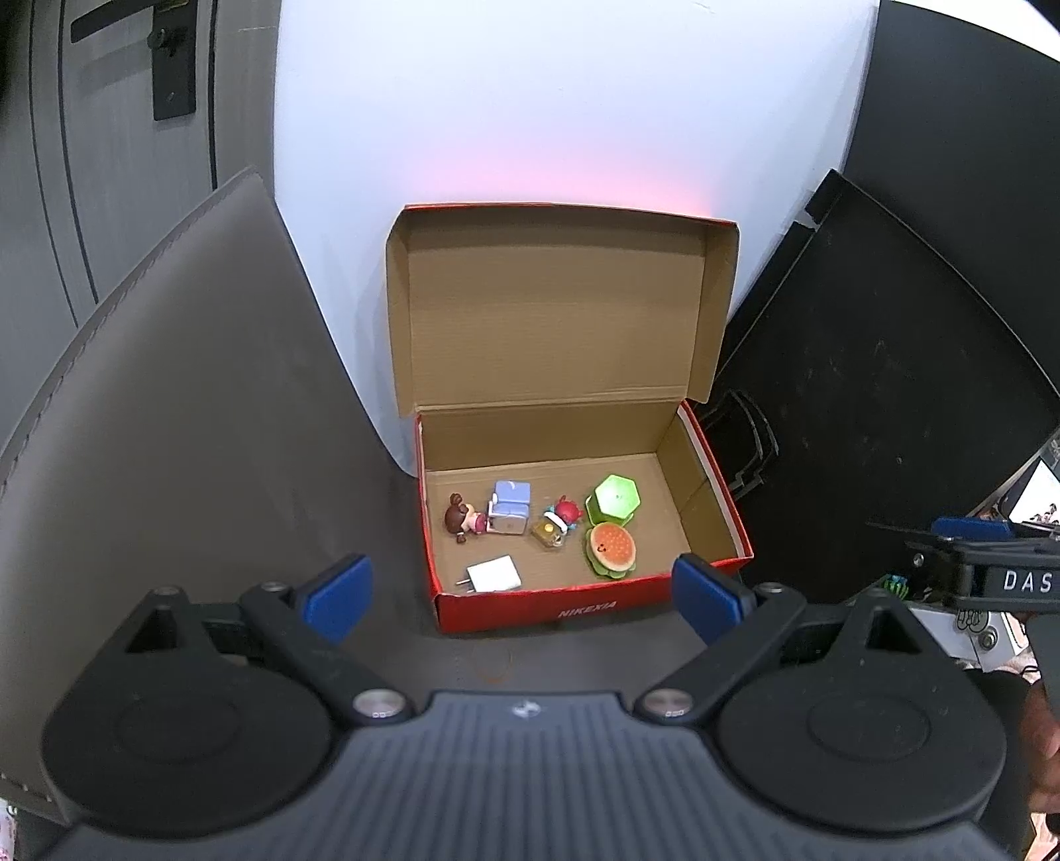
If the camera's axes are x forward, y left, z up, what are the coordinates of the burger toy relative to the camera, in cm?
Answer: (51.6, -10.0, -10.4)
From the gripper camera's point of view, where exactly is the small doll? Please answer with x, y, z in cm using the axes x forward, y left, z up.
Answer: (51.6, 5.5, -7.4)
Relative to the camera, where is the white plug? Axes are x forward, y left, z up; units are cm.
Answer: (49.1, 2.3, -12.3)
